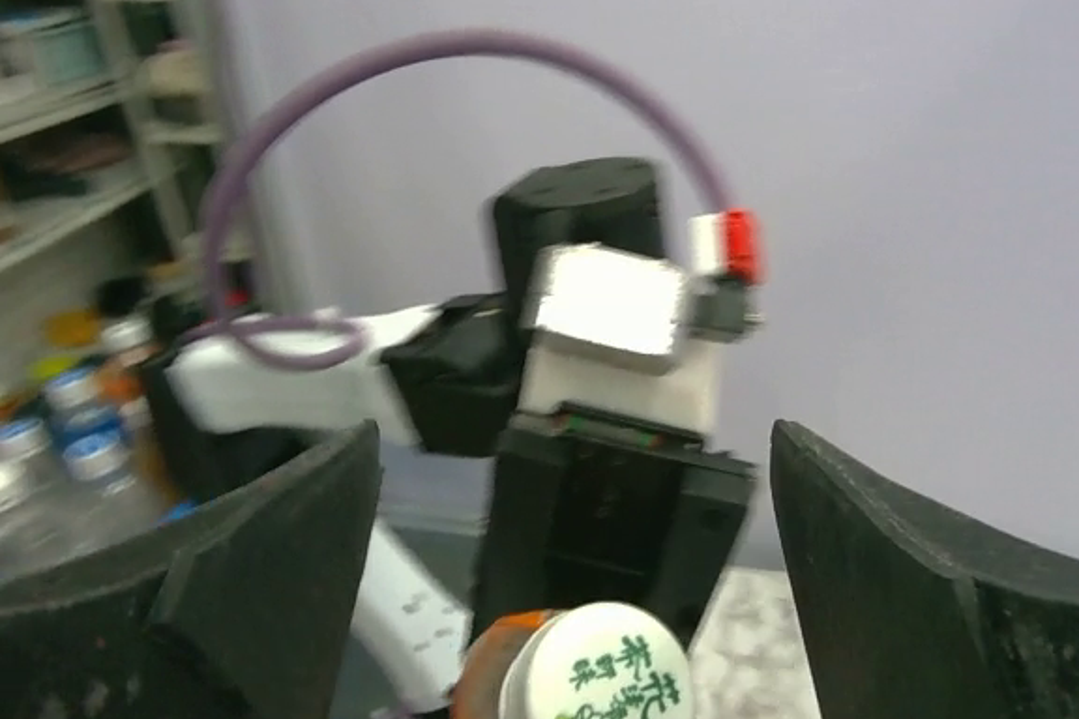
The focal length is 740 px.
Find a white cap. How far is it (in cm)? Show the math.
Pixel: (596, 695)
Opposite edges: (501, 695), (694, 695)
Apparent size = 694 - 501 = 193 px
Actual size ~ 3.2 cm
Distance = focal length * actual size / apparent size = 740 * 3.2 / 193 = 12.3 cm
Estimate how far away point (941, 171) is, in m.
0.570
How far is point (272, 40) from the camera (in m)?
0.609
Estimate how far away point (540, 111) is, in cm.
60.4
